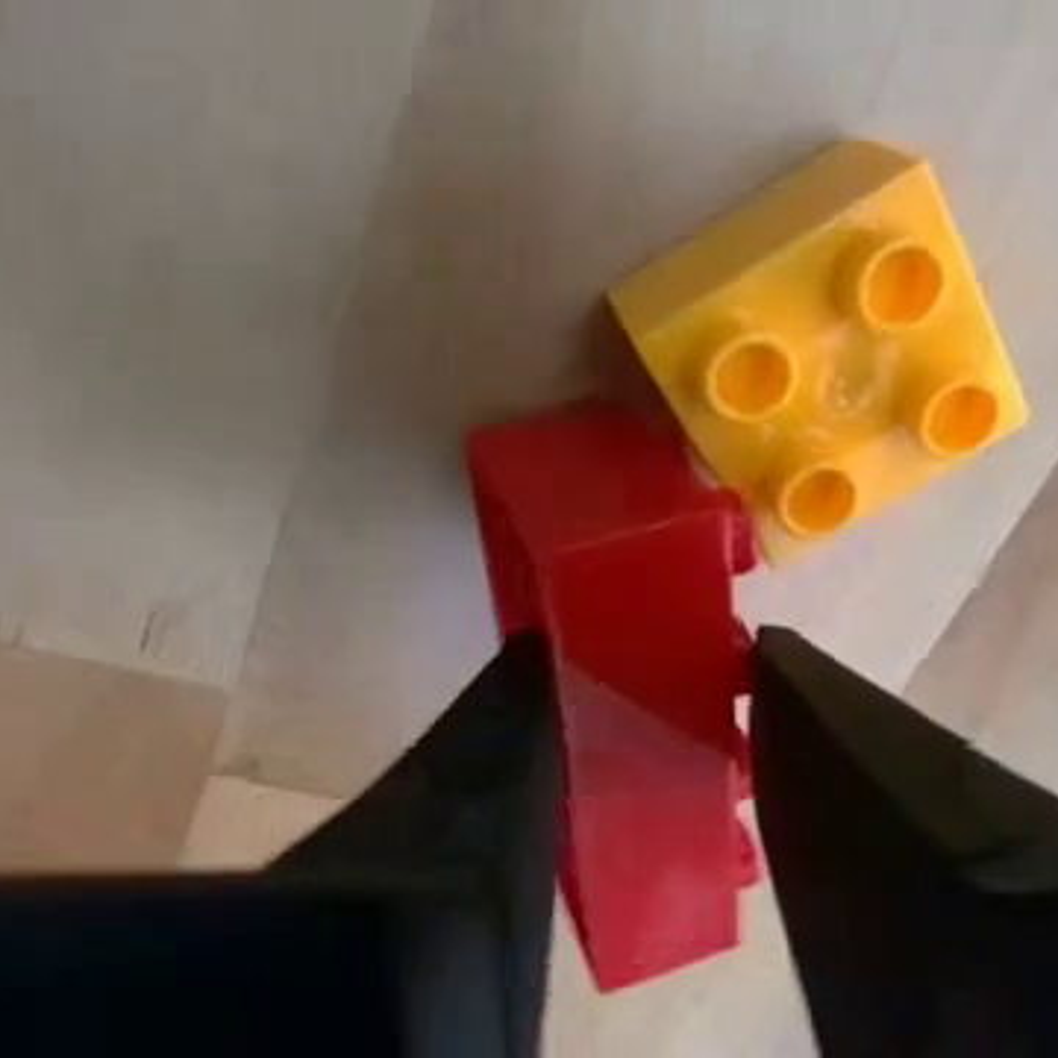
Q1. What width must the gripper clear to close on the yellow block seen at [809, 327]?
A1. 3.1 cm.

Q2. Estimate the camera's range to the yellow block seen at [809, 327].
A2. 9.5 cm.

